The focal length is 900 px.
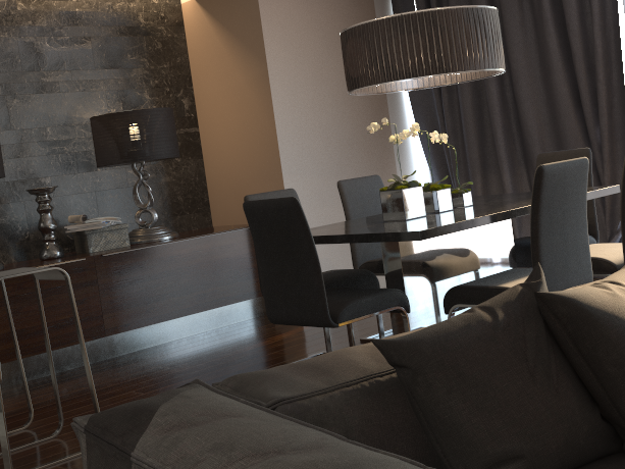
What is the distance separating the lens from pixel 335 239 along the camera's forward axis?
3995 millimetres

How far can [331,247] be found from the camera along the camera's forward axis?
692 centimetres

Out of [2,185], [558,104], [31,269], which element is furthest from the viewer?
[558,104]

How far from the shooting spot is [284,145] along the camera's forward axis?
260 inches

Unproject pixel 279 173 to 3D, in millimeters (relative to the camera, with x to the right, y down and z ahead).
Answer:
(-238, -448, 6598)

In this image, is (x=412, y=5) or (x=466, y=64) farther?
(x=412, y=5)

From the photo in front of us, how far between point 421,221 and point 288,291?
0.70 m

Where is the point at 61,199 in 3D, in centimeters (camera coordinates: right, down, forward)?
(-179, -26, 648)

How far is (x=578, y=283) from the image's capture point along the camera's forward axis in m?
3.68

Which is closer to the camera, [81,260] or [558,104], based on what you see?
[81,260]

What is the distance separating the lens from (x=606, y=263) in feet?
13.3

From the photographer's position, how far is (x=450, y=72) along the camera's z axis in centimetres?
409

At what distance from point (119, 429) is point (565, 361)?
90 cm

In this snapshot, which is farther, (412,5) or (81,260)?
(412,5)

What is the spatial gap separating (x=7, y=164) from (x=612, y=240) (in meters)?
4.33

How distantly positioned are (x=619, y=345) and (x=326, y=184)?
5155mm

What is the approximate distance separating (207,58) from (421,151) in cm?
205

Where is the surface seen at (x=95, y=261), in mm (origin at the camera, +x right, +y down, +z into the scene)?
(-1402, 171, 5867)

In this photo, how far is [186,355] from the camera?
571 cm

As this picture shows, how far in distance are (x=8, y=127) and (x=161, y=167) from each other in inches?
48.5

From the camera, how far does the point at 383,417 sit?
5.77ft

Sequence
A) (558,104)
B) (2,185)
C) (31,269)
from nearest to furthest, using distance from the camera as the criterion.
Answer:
(31,269) < (2,185) < (558,104)

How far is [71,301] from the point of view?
390 cm
